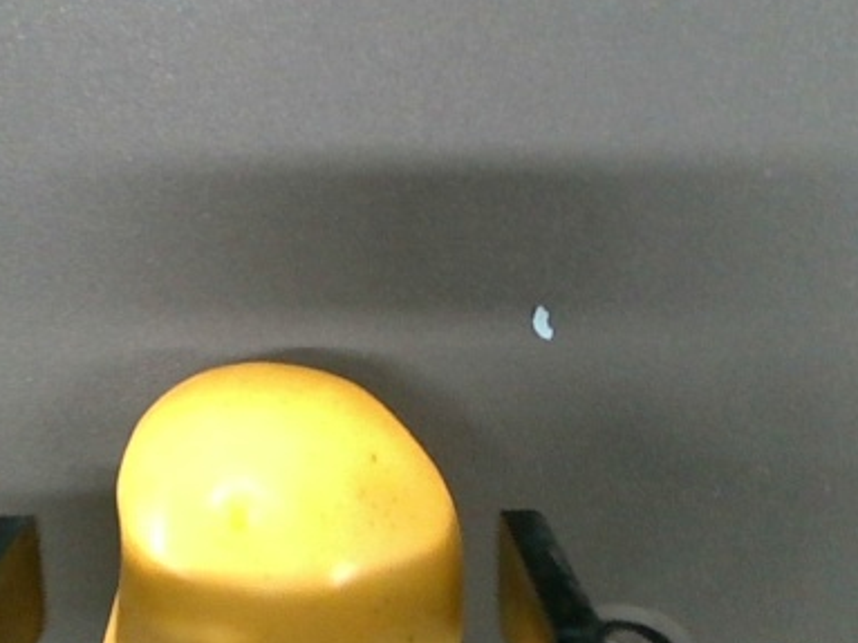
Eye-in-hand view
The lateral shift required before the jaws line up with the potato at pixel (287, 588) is 0.4 cm right.
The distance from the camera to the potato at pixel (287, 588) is 13.0 cm.
